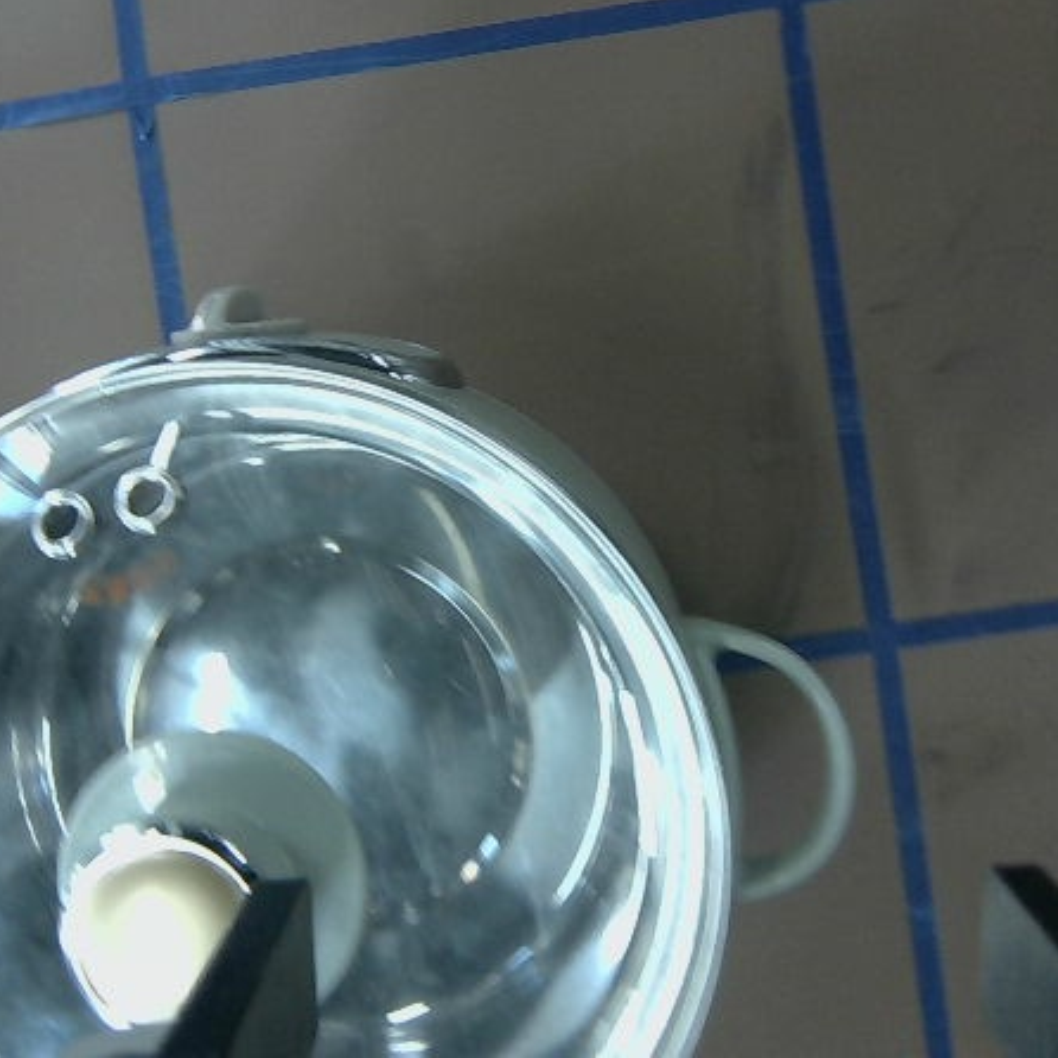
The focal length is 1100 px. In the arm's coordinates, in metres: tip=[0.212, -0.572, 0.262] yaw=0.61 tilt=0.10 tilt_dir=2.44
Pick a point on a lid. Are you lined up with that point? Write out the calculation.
Lid: pixel (285, 553)
Spot straight below the gripper: (611, 645)
Offset right in the picture ≈ -0.099 m
Offset up in the picture ≈ 0.042 m
Picture right, in the arm's axes = (cos(yaw), sin(yaw)) = (cos(0.61), sin(0.61)) = (0.820, 0.573)
Picture up, in the arm's axes = (-sin(yaw), cos(yaw)) = (-0.573, 0.820)
Move = offset right × picture right + offset up × picture up = -0.099 × (0.820, 0.573) + 0.042 × (-0.573, 0.820) = (-0.105, -0.022) m
New position = tip + move = (0.212, -0.572) + (-0.105, -0.022) = (0.107, -0.594) m
Length of the move = √((-0.105)² + (-0.022)²) = 0.107 m
Lined up (within 0.02 m)? 0.107 ≥ 0.02, so no
